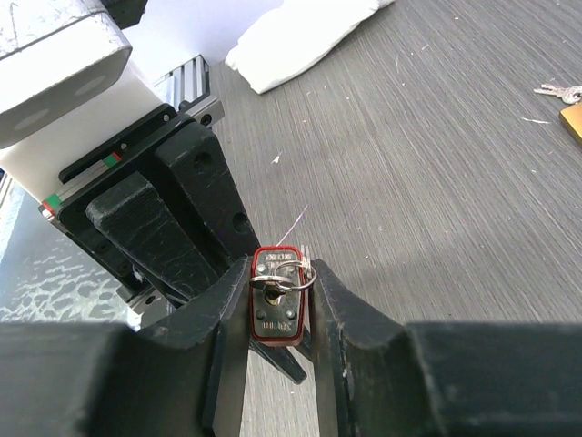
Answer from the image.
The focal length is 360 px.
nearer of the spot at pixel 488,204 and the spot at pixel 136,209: The spot at pixel 136,209
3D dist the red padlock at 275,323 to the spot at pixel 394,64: 18 inches
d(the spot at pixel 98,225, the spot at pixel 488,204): 13 inches
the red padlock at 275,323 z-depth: 5 inches
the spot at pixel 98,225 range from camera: 5 inches
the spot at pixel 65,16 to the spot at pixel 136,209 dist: 2 inches
